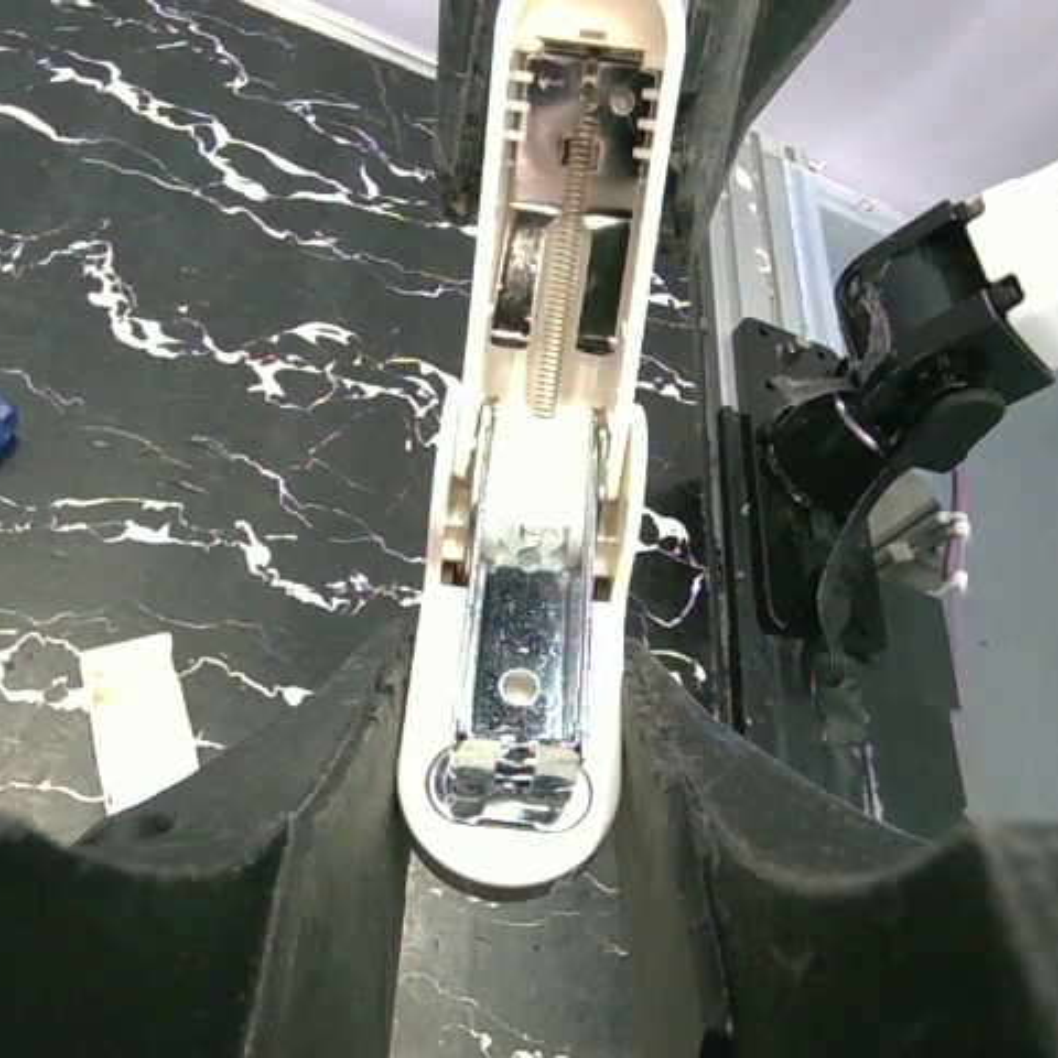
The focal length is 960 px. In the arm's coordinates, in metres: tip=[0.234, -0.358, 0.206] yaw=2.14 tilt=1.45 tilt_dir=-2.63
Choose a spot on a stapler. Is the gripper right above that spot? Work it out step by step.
Stapler: at (547, 441)
Going straight down, the gripper lands at: (511, 651)
Gap right in the image ~ -0.010 m (as if seen from straight overhead; perspective puts the point's pixel right of the landing spot)
Gap up in the image ~ 0.015 m
Image right, in the arm's axes = (cos(yaw), sin(yaw)) = (cos(2.14), sin(2.14)) = (-0.539, 0.842)
Image up, in the arm's axes = (-sin(yaw), cos(yaw)) = (-0.842, -0.539)
Move = gap right * image right + gap up * image up = -0.010 * (-0.539, 0.842) + 0.015 * (-0.842, -0.539) = (-0.007, -0.017) m
Target = tip + move = (0.234, -0.358) + (-0.007, -0.017) = (0.227, -0.375) m
Distance to move = sqrt((-0.007)**2 + (-0.017)**2) = 0.018 m
Lined up (within 0.02 m)? 0.018 < 0.02, so yes
